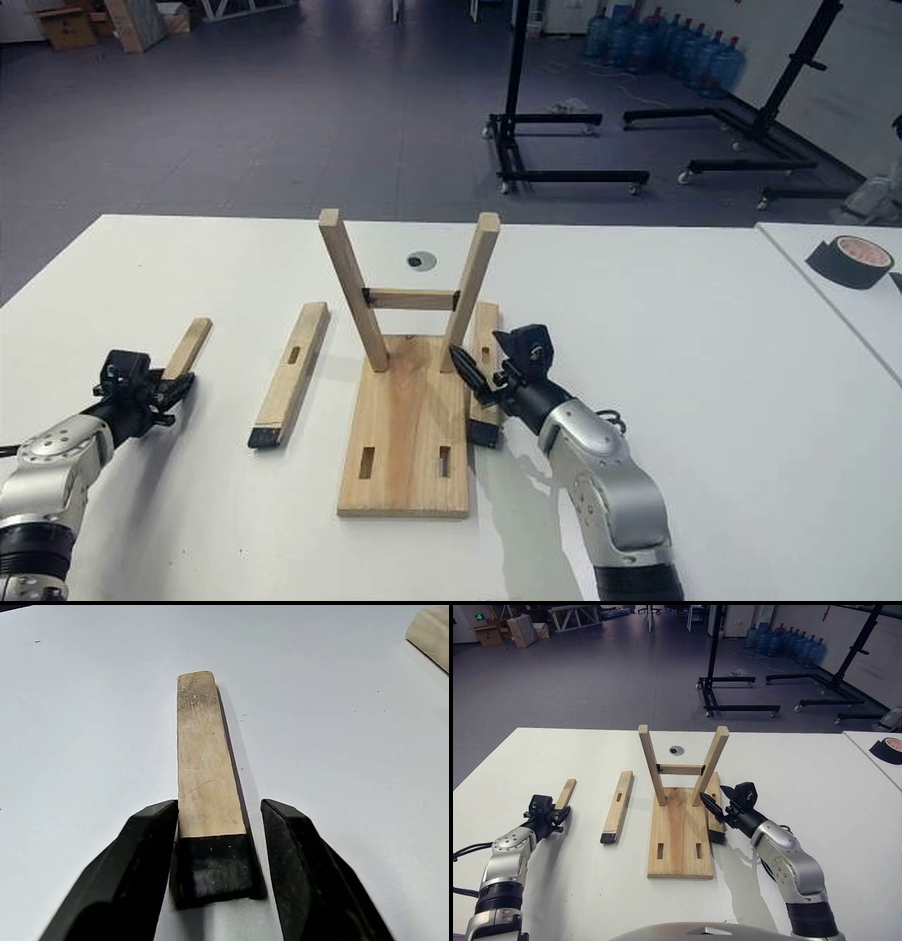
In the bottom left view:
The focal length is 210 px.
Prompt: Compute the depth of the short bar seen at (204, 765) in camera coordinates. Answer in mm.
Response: 110 millimeters.

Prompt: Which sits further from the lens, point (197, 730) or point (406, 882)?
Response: Point (197, 730).

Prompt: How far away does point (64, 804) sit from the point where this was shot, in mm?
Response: 119 millimeters.

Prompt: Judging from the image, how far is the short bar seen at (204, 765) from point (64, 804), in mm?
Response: 82 millimeters.

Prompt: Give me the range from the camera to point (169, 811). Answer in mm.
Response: 88 millimeters.

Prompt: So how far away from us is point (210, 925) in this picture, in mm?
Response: 87 millimeters.

